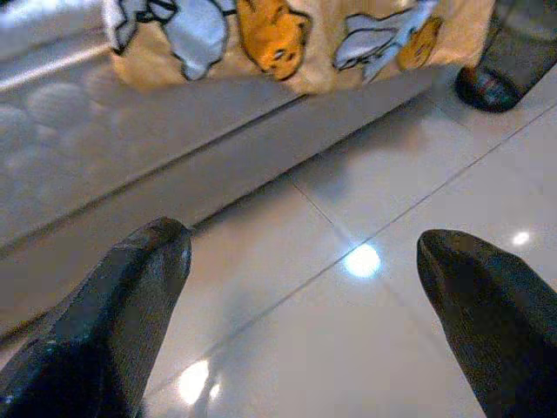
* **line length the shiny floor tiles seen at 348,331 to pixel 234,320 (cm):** 24.1
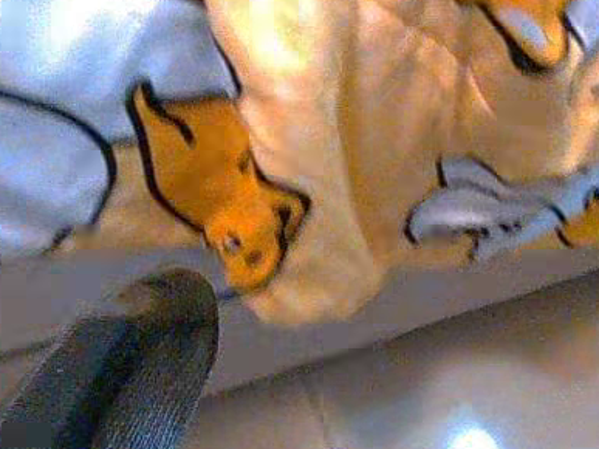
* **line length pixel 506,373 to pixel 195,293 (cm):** 80.5
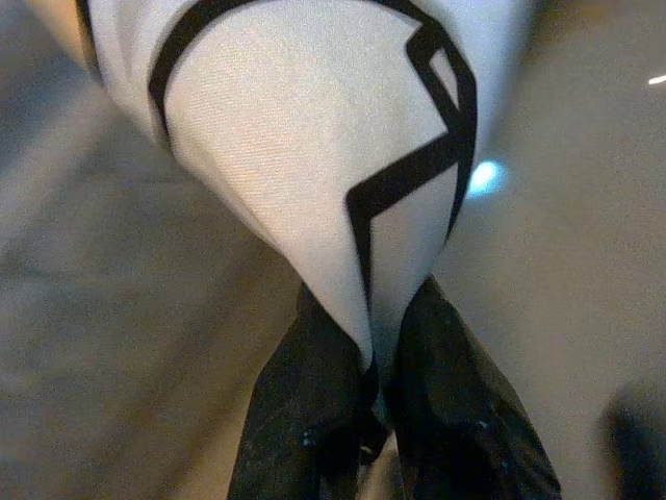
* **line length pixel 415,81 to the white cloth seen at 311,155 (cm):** 2.1
